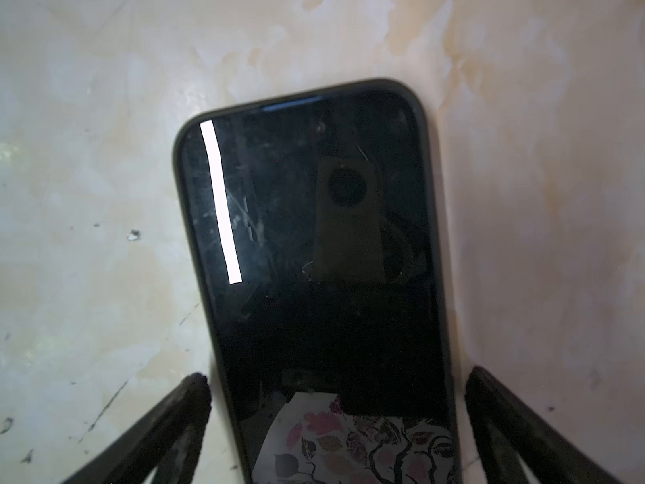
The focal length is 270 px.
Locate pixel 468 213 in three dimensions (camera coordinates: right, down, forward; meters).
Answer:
(0.049, -0.009, 0.088)

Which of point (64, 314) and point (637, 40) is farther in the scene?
point (64, 314)

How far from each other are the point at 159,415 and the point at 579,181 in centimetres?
14.2

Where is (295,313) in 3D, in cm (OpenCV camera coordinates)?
(-0.9, 2.3, 9.5)

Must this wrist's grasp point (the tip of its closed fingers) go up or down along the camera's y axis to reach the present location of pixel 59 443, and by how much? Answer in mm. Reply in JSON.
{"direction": "down", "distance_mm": 26}

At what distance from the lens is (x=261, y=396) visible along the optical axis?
10.1cm

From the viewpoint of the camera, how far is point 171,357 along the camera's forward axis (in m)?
0.104

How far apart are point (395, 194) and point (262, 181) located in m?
0.043

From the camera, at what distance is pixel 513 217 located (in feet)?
0.285

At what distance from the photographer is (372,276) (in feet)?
0.296

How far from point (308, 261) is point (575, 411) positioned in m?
0.110

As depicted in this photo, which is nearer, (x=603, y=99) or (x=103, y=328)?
(x=603, y=99)

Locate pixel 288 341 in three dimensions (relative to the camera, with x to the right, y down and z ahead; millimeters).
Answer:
(-12, 32, 96)

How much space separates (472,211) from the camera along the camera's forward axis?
87 mm

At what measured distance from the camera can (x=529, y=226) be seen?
0.087 meters

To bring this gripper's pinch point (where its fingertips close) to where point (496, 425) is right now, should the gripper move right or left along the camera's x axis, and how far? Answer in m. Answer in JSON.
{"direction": "right", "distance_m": 0.047}

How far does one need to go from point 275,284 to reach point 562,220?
0.098 meters

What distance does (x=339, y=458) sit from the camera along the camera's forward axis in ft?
0.336

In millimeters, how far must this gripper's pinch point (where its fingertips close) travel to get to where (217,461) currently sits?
56

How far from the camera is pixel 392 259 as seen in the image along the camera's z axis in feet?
0.291

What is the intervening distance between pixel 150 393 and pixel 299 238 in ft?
0.261

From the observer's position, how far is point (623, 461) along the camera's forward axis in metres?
0.098

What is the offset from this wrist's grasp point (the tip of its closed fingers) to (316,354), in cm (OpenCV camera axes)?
(-0.6, -1.0, 0.0)

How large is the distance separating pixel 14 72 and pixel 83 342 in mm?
88
